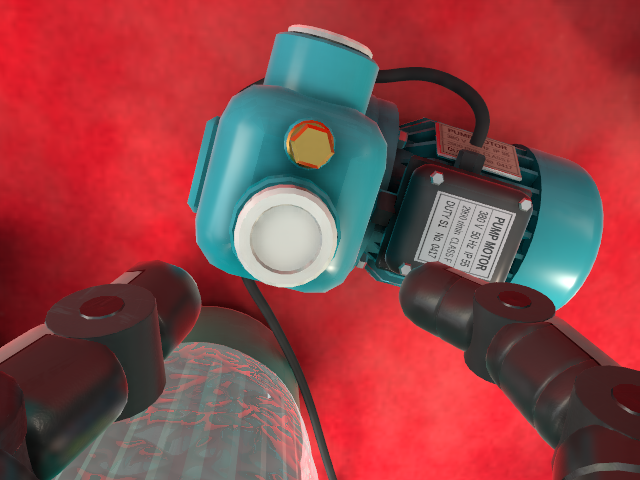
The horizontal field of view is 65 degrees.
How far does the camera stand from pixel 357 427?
0.49 m

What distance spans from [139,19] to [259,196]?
0.27 m

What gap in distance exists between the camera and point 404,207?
10.89 inches

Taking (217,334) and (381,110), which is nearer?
(381,110)

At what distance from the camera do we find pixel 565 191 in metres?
0.33

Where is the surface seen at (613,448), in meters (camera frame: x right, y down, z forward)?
(0.052, 0.037, 0.089)

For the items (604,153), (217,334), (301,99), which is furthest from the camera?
(604,153)

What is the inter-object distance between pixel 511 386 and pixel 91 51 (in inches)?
15.57

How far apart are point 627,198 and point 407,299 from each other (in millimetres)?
404

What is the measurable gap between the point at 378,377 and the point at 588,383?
1.287 ft

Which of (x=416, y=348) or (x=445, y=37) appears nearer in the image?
(x=445, y=37)

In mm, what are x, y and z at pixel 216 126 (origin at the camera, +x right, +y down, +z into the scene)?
(-50, -55, 241)

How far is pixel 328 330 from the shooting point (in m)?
0.47

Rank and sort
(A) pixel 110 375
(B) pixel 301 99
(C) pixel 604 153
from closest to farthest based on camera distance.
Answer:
(A) pixel 110 375 → (B) pixel 301 99 → (C) pixel 604 153

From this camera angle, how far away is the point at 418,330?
475mm

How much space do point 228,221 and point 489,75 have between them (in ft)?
0.99

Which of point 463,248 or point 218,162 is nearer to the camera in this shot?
point 218,162

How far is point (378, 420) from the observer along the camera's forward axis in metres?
0.49

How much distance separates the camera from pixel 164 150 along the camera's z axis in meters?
0.41

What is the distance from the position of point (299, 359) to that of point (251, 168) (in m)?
0.29

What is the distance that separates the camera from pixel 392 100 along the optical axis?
420 millimetres

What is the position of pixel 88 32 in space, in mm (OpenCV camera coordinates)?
(-179, -161, 387)

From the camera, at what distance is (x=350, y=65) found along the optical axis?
0.23 metres
